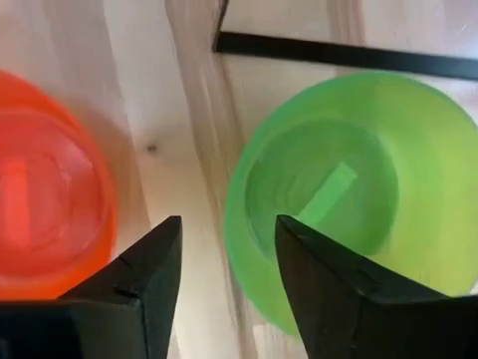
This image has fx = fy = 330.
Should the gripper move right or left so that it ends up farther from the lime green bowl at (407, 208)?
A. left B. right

A

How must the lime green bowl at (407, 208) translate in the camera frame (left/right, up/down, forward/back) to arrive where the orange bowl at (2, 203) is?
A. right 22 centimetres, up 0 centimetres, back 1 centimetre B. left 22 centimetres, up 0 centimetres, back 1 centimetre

B

